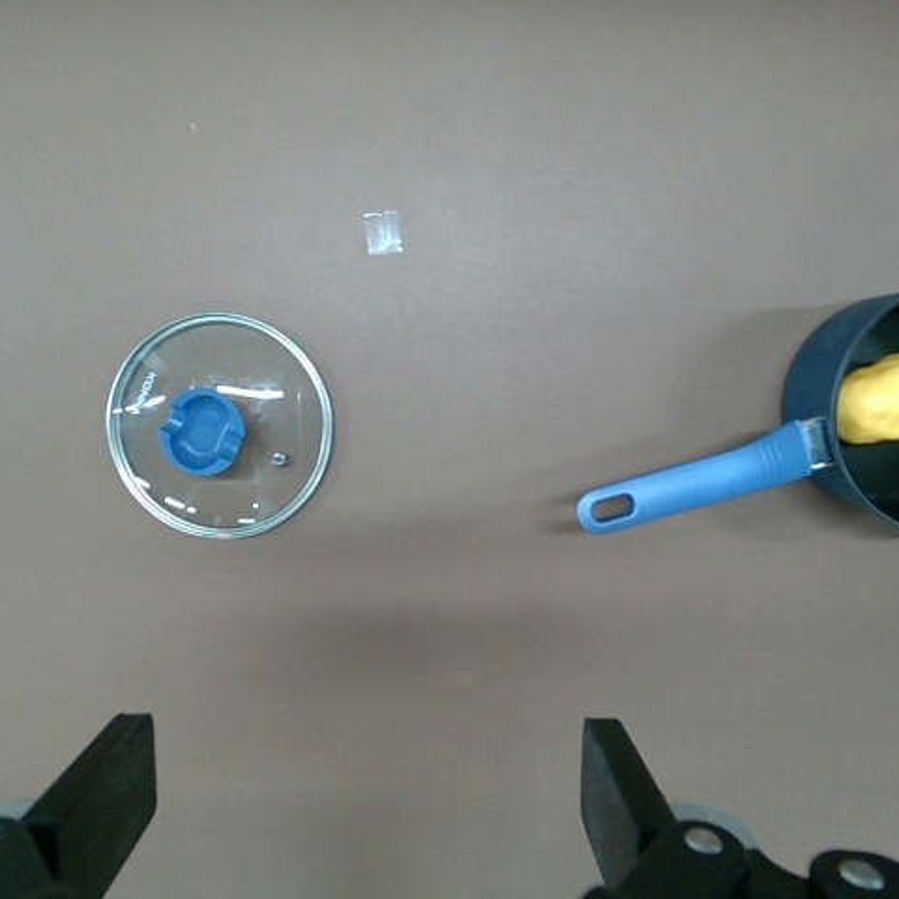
From the fingertips, how would one move along the gripper's axes to arrive at the lid? 13.1cm to the left, 5.6cm up, 35.5cm forward.
The gripper needs to line up with the handle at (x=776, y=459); what side-to-side move does that take? 24.3cm to the right.
Up or down, in the image from the gripper's camera, to point the fingers at the handle? Up.
By how much should the gripper move forward to bring its tips level with the handle? Roughly 31.1cm.
